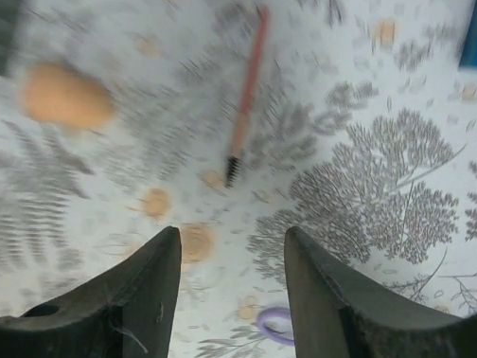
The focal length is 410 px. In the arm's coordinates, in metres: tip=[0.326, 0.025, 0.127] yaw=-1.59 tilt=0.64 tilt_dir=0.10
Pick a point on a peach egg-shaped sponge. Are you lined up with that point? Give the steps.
Peach egg-shaped sponge: at (66, 98)
Where the gripper would land, going straight down: (251, 164)
Error right in the picture ≈ -0.112 m
Error up in the picture ≈ 0.046 m
Picture right, in the arm's axes = (cos(yaw), sin(yaw)) = (cos(-1.59), sin(-1.59)) = (-0.019, -1.000)
Picture up, in the arm's axes = (-sin(yaw), cos(yaw)) = (1.000, -0.019)
Move = error right × picture right + error up × picture up = -0.112 × (-0.019, -1.000) + 0.046 × (1.000, -0.019) = (0.048, 0.111) m
New position = tip + move = (0.326, 0.025) + (0.048, 0.111) = (0.374, 0.136) m
Distance to move = √(0.048² + 0.111²) = 0.121 m
Lined up (within 0.02 m)? 0.121 ≥ 0.02, so no
